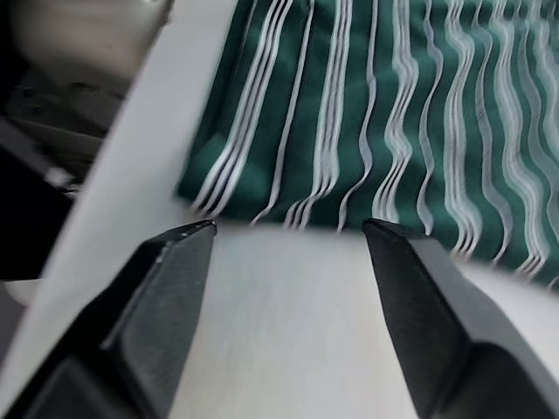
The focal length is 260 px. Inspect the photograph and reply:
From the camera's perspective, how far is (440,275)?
6.0 centimetres

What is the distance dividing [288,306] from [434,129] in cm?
12.3

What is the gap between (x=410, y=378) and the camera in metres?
0.07

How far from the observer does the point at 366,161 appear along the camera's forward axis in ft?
0.42

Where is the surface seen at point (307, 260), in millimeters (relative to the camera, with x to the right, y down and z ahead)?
(11, 16, 115)

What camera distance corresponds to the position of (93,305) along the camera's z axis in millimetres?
55

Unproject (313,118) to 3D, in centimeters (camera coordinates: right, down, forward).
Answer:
(1.5, -5.2, 13.2)

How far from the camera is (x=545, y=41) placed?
0.19 meters

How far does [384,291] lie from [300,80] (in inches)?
4.38

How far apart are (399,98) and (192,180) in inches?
4.63

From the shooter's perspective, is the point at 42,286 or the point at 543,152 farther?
the point at 543,152

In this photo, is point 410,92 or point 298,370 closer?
point 298,370

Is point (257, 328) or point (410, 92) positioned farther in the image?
point (410, 92)

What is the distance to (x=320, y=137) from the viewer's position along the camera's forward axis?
129mm

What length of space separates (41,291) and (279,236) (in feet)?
0.30

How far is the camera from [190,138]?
0.394ft

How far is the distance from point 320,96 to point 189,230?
0.10 m

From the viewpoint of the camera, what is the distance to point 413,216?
0.13 meters

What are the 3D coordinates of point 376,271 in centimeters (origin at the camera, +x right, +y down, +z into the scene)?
(3.3, 1.8, 9.4)

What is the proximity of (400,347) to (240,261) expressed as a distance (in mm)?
65

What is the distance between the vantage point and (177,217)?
0.11 metres
